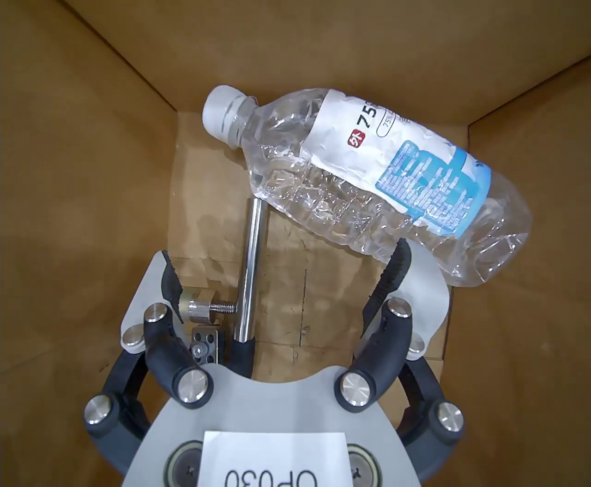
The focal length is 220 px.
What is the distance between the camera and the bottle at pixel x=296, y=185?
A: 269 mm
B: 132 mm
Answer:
B: 132 mm
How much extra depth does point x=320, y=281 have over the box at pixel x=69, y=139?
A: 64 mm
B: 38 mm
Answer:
A: 64 mm
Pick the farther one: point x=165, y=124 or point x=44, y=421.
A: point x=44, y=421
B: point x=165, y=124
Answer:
B: point x=165, y=124
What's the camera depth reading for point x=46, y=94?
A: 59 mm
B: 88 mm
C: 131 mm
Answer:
B: 88 mm
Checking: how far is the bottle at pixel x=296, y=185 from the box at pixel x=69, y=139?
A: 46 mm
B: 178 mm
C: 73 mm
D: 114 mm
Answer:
D: 114 mm
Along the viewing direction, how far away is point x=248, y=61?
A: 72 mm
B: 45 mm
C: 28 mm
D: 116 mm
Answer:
D: 116 mm
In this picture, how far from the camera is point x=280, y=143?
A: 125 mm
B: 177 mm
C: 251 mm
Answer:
A: 125 mm
